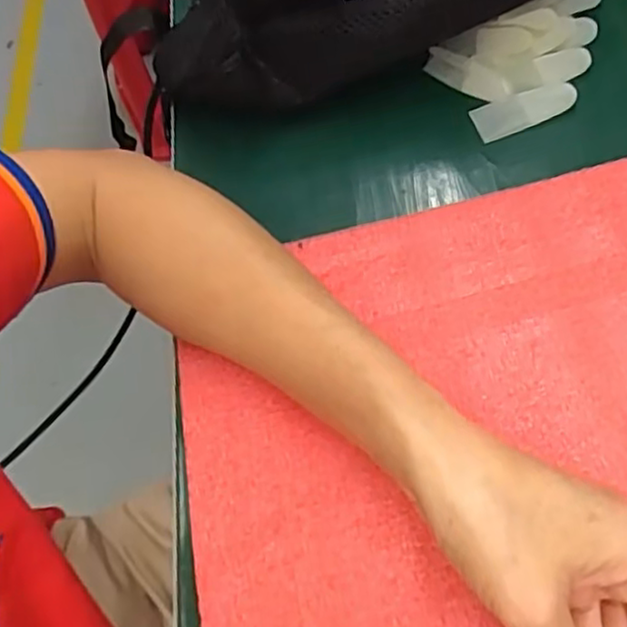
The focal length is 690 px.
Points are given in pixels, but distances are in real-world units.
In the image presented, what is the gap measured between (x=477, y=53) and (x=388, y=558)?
27.2 cm

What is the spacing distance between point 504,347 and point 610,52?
0.197 meters

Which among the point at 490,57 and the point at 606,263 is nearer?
the point at 606,263

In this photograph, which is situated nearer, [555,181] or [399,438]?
[399,438]

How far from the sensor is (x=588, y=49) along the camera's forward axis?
36.6cm

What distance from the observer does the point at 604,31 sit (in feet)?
1.221

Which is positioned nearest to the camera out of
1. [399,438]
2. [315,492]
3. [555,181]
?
[399,438]

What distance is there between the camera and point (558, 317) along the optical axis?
31.0 cm

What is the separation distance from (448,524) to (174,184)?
19.6 centimetres

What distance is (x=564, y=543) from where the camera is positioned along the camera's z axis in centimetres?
22.3

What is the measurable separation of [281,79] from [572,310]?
198 millimetres

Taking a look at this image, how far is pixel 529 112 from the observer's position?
361 mm

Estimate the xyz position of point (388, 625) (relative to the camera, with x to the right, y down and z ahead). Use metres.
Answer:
(0.031, 0.117, 0.279)

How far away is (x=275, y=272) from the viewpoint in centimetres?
29.2

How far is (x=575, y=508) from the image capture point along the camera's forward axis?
0.226 metres

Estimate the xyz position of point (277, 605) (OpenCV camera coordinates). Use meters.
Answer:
(-0.012, 0.112, 0.290)

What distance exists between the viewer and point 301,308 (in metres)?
0.280

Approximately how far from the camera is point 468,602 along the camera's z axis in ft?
0.905

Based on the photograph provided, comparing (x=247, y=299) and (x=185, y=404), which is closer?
(x=247, y=299)

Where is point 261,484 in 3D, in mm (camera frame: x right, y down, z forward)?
(-20, 71, 309)

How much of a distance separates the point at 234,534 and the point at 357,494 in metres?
0.053

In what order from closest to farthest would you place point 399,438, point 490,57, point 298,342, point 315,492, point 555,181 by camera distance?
1. point 399,438
2. point 298,342
3. point 315,492
4. point 555,181
5. point 490,57

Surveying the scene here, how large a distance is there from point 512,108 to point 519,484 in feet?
0.723
